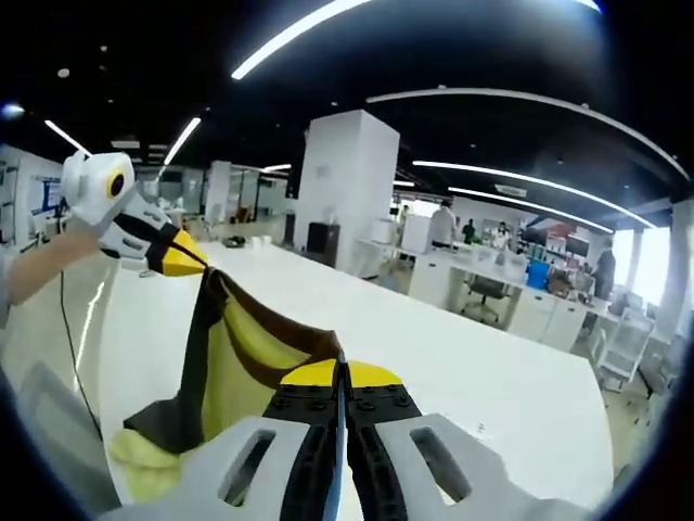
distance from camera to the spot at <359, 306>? 34.6 in
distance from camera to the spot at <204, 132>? 146.1 in
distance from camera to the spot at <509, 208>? 198.6 in
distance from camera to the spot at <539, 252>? 161.6 in
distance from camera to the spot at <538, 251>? 162.6 in
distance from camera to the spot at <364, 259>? 132.4 in
